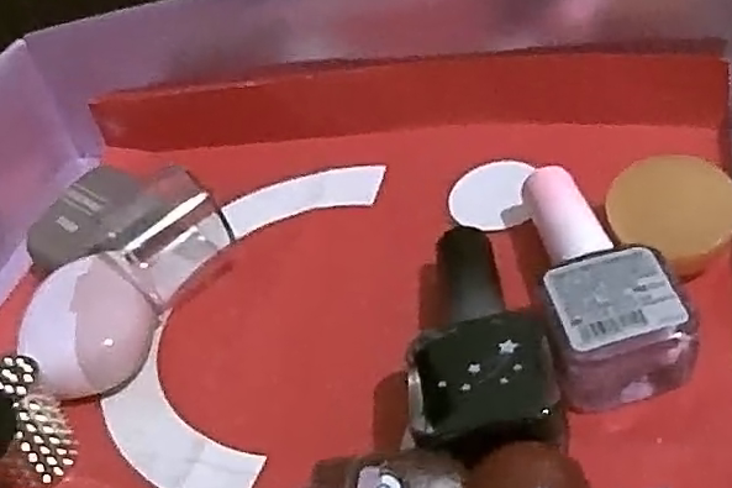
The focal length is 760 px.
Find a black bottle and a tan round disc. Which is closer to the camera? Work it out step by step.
Black bottle: pixel (483, 391), depth ~ 16.4 cm
Tan round disc: pixel (675, 206), depth ~ 19.6 cm
Depths: 16.4 < 19.6
Answer: black bottle
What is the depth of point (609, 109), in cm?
24.5
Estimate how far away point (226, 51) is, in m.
0.269
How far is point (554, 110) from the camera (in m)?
0.251
